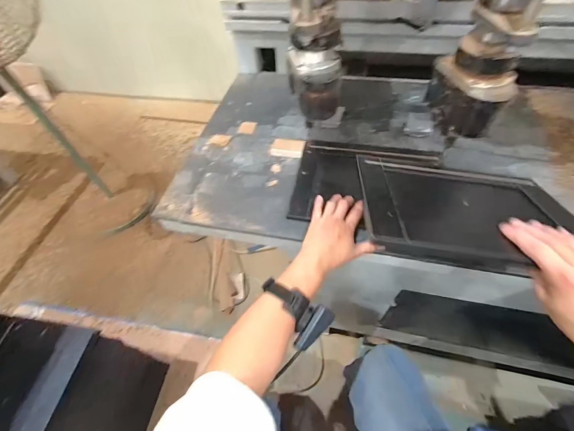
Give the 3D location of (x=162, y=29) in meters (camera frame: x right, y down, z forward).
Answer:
(-0.801, -1.189, 1.854)

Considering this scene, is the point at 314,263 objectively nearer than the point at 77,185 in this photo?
Yes

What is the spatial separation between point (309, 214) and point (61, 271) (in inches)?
53.31

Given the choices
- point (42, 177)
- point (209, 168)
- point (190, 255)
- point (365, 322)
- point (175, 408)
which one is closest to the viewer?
point (175, 408)

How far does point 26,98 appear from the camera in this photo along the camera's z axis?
108.4 centimetres

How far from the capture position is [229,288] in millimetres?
1291

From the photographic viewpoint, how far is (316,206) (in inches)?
21.10

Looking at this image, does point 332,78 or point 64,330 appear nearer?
point 332,78

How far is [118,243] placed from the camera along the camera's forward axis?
4.635 ft

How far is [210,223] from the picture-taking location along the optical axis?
0.566 meters

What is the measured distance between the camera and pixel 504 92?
0.432 m

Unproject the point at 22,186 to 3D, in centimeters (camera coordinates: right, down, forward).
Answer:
(-153.0, -17.0, 169.1)

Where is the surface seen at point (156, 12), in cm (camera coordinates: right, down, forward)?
(-80.4, -124.9, 178.0)

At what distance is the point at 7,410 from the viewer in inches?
22.76

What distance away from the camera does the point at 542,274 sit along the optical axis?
319 millimetres

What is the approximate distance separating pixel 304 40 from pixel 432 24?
424 millimetres

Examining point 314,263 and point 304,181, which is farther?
point 304,181

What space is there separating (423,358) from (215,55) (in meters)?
2.039

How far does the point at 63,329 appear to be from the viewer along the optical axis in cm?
64.4

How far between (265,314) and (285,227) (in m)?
0.183

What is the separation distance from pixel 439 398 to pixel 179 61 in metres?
2.291

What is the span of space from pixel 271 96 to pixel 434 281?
601 mm

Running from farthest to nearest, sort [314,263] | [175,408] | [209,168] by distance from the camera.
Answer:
[209,168]
[314,263]
[175,408]
